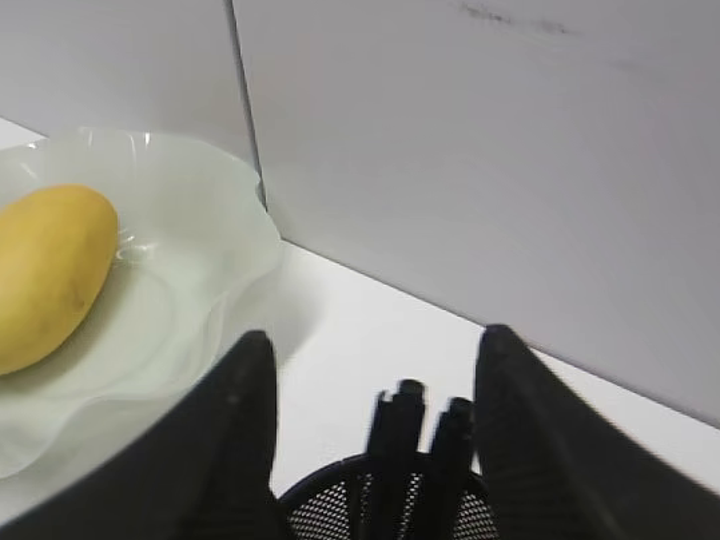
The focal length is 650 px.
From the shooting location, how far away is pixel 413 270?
33.6cm

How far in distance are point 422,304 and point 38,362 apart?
7.49 inches

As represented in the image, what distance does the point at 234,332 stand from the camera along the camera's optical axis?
13.02 inches

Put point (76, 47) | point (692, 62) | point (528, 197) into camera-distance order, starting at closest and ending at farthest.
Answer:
point (692, 62) < point (528, 197) < point (76, 47)

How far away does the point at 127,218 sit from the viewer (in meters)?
0.381

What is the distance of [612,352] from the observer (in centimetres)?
29.3

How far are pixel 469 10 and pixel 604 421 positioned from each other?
0.182 meters

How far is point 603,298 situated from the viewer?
0.277m

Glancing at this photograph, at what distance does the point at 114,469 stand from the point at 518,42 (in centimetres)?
19.9

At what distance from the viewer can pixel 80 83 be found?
40.2 cm

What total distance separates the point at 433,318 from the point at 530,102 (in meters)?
0.133

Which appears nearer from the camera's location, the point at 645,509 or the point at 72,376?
the point at 645,509

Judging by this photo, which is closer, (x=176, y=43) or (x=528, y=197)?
(x=528, y=197)

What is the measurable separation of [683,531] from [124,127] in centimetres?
39.9

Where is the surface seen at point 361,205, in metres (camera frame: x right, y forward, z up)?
(0.001, 0.327, 0.032)

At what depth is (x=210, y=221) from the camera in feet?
1.179

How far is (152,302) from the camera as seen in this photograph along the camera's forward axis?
13.83 inches

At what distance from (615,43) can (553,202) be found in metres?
0.070

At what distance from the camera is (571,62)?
22.1cm

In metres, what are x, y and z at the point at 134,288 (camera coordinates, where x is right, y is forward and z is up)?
(-0.121, 0.359, -0.009)

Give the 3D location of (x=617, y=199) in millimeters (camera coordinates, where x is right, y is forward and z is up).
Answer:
(97, 243, 26)

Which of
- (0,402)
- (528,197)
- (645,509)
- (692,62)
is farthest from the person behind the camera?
(0,402)

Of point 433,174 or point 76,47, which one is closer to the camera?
point 433,174
